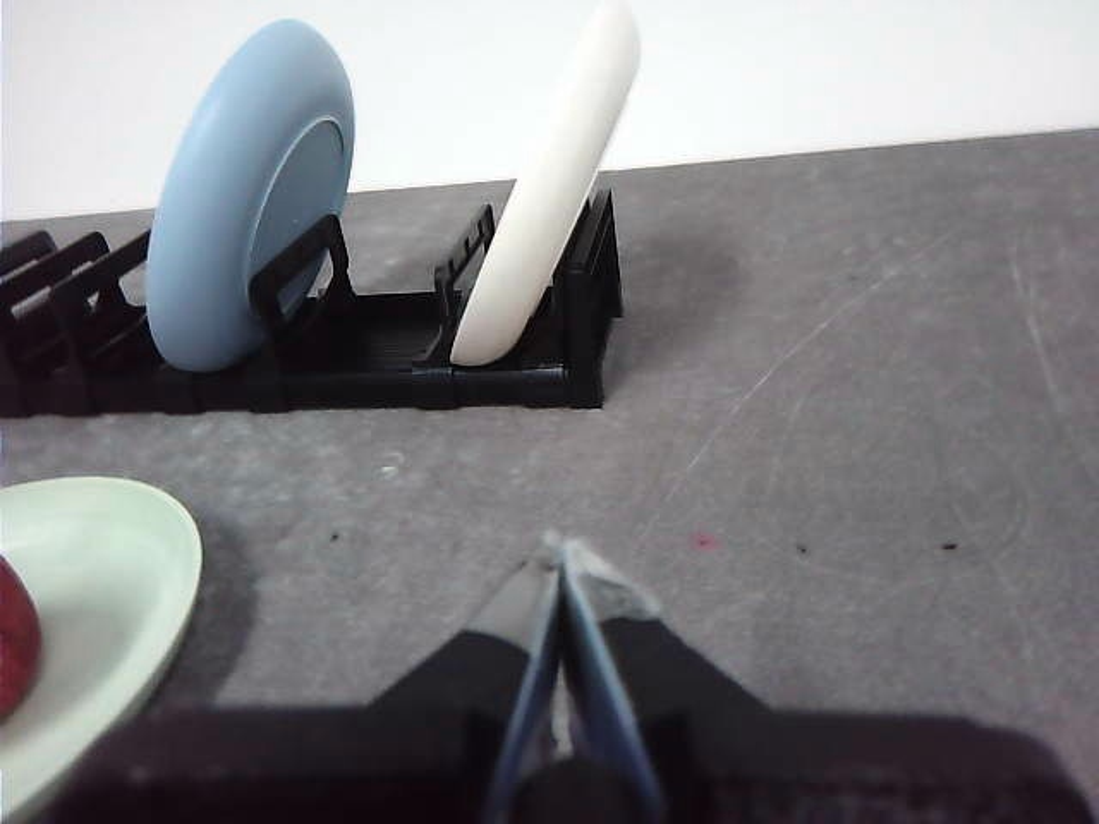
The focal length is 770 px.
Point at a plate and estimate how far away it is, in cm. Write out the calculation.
Location: (261, 167)
Opposite edges: (157, 345), (332, 52)
Apparent size = √((332 − 157)² + (345 − 52)²) = 341 px
Actual size ≈ 17.4 cm
Distance = focal length × actual size / apparent size = 770 × 17.4 / 341 = 39.3 cm
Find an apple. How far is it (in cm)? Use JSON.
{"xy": [21, 634], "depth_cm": 26.5}
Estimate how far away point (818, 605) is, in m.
0.273
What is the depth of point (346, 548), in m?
0.332
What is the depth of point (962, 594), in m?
0.268
